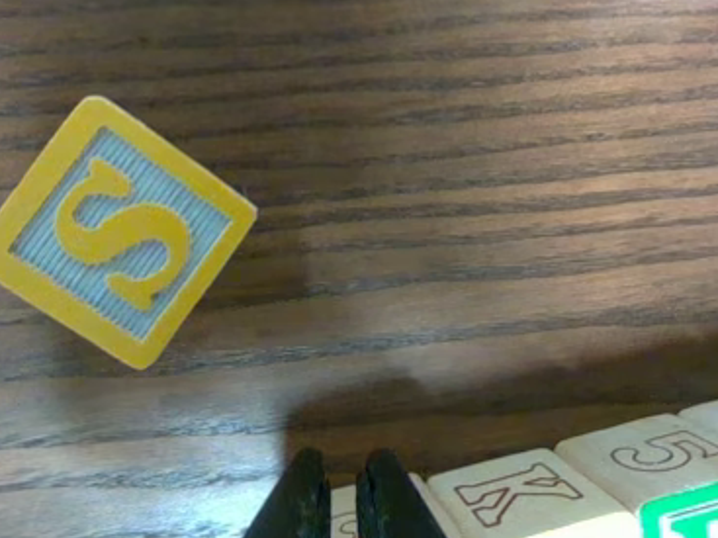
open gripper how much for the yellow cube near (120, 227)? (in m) 0.029 m
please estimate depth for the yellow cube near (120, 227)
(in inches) 3.6 in
